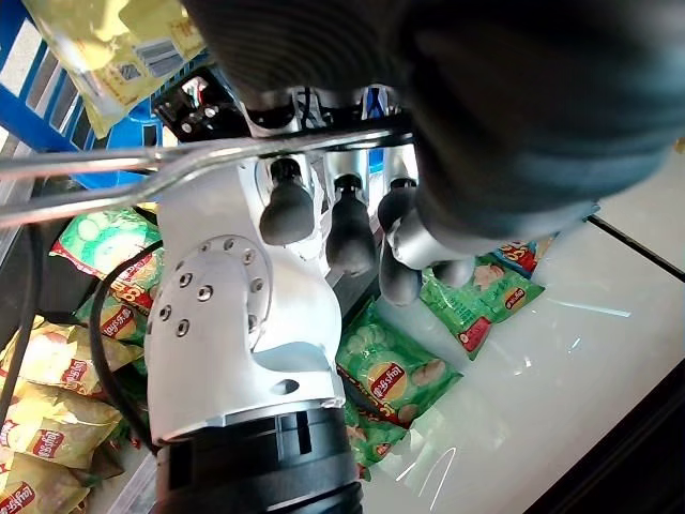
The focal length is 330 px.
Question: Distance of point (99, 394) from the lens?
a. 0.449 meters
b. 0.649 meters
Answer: b.

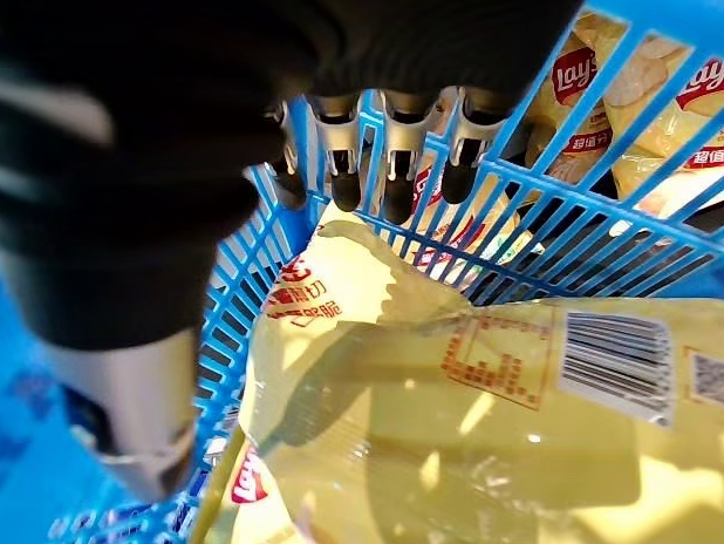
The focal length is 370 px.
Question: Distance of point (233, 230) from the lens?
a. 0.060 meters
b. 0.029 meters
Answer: a.

